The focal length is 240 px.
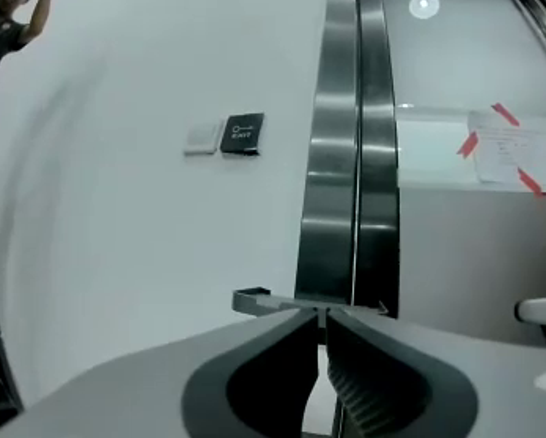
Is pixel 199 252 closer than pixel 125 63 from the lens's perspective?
Yes

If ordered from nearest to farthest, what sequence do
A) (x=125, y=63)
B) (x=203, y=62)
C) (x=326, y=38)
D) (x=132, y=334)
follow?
(x=326, y=38) < (x=132, y=334) < (x=203, y=62) < (x=125, y=63)

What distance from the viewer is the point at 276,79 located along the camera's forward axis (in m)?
0.49

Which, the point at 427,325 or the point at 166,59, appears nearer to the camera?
the point at 427,325

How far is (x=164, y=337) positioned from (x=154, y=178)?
34.7 centimetres

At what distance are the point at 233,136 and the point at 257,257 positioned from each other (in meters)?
0.25

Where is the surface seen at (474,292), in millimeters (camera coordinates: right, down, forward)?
(443, 184, 415)

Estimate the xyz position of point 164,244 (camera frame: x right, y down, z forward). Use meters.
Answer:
(-0.229, 0.057, 0.499)

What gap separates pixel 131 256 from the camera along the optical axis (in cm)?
52.8

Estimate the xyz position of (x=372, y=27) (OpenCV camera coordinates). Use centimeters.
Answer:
(33.1, -68.4, 63.4)

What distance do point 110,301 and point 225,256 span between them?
0.34 metres

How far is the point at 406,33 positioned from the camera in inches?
23.39

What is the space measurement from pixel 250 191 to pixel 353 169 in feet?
0.66

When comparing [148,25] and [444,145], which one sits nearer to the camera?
[444,145]

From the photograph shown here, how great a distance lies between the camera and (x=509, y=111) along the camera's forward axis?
431mm

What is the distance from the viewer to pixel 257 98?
491 mm

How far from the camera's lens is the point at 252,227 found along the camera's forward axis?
0.44 m

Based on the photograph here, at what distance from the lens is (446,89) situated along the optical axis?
0.52 metres

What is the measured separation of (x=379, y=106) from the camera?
0.56 metres

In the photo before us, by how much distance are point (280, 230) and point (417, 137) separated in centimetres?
44.5

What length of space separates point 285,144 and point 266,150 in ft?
0.13

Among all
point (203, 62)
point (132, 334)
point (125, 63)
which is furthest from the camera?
point (125, 63)

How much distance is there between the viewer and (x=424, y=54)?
55.8 centimetres
